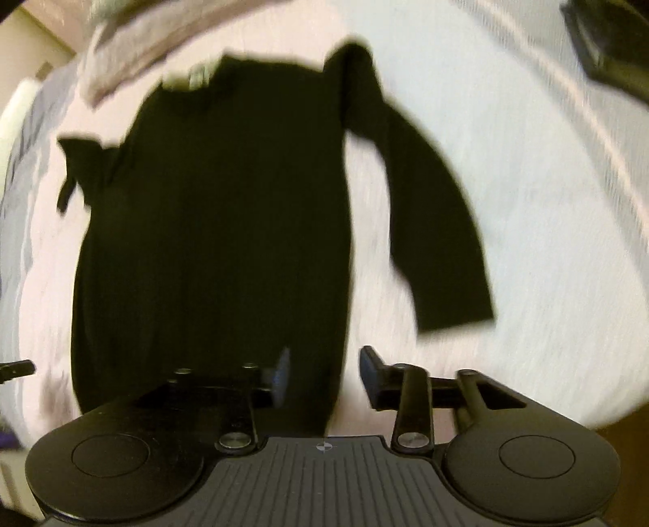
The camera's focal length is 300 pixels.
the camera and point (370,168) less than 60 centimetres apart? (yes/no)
yes

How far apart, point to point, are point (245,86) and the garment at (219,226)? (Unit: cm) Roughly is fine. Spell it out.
twenty-two centimetres

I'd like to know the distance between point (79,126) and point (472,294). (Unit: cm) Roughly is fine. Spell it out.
ninety-two centimetres

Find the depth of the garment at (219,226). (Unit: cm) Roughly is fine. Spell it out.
thirty centimetres

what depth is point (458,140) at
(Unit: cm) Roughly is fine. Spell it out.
twenty-eight centimetres

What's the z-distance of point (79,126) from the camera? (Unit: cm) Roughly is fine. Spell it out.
fifty-five centimetres

